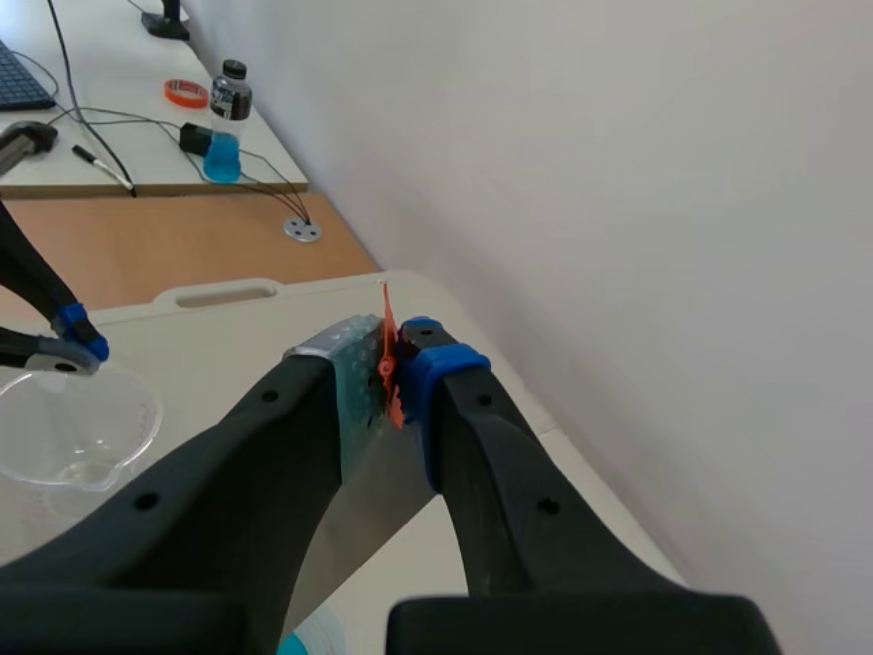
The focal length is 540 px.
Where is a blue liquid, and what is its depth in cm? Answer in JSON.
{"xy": [223, 167], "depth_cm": 101.9}
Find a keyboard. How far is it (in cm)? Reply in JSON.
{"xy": [22, 94], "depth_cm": 95.9}
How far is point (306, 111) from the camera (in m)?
1.14
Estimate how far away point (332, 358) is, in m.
0.10
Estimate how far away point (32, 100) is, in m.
0.96
